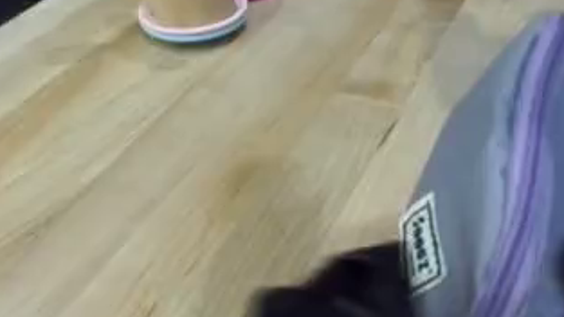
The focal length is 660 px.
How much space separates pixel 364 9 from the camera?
1.696ft

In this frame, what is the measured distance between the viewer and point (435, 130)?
391 mm

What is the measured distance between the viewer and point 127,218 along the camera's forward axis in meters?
0.347

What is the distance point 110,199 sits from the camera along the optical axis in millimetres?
360

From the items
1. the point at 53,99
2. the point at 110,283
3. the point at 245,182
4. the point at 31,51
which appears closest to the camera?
the point at 110,283

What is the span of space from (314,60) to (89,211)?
0.191 m

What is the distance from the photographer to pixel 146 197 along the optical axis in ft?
1.179

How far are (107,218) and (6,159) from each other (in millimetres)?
86

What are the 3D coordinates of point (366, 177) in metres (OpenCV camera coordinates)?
(0.047, 0.011, 0.361)

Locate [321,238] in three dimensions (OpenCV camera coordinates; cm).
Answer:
(2.0, 4.0, 32.6)

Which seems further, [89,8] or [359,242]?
[89,8]

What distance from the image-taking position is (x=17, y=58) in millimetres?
486

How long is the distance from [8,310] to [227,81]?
0.207 m

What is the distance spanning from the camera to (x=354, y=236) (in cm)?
32.5

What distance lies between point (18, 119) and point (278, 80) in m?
0.164

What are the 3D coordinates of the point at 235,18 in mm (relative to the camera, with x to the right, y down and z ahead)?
(-32, -99, 483)

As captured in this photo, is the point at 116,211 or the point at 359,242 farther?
the point at 116,211

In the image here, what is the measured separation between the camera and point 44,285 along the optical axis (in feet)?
1.033

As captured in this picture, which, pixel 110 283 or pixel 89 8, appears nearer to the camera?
pixel 110 283

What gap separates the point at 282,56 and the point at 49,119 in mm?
158

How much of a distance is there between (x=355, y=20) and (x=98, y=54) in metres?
0.189

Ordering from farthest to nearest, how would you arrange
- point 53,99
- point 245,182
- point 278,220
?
point 53,99 → point 245,182 → point 278,220

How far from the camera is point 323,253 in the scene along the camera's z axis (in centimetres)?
31.7
